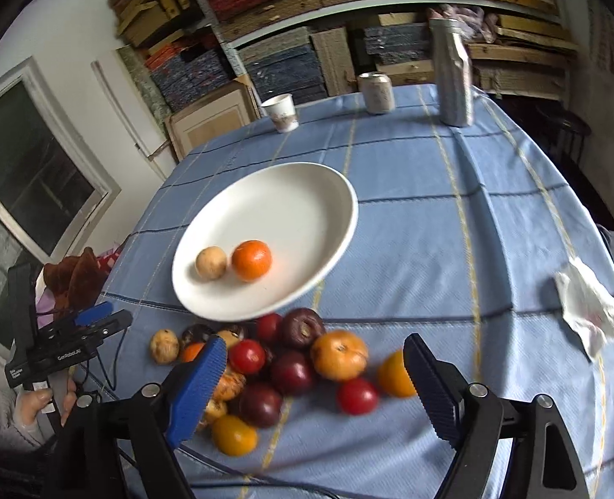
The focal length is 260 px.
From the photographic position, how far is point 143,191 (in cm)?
136.9

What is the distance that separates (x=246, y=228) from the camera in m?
0.37

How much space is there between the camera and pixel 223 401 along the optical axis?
18.9cm

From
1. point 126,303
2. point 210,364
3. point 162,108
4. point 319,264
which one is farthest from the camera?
point 162,108

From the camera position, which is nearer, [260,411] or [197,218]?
[260,411]

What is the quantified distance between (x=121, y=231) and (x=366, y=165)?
141.1 centimetres

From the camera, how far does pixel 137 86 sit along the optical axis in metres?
1.18

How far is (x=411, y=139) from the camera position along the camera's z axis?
0.40 meters

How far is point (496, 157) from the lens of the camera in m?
0.30

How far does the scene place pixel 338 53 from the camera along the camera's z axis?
3.565ft

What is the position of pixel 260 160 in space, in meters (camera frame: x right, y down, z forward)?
(-0.099, -0.188, 0.525)

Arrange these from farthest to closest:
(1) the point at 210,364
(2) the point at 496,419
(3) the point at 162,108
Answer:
(3) the point at 162,108 → (1) the point at 210,364 → (2) the point at 496,419

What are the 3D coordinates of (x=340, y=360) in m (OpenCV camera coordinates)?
(0.025, 0.083, 0.182)

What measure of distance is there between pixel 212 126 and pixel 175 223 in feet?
3.81

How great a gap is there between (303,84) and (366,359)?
146.7 cm

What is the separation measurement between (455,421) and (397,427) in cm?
13.2

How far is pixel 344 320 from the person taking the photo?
239 millimetres

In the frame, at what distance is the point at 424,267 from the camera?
0.24 metres

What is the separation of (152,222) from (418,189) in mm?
548

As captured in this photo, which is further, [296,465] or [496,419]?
[296,465]

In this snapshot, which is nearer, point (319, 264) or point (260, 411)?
point (260, 411)

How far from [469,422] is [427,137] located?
0.45 metres

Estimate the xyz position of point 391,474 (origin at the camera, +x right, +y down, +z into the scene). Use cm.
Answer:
(6.1, 16.4, 13.0)
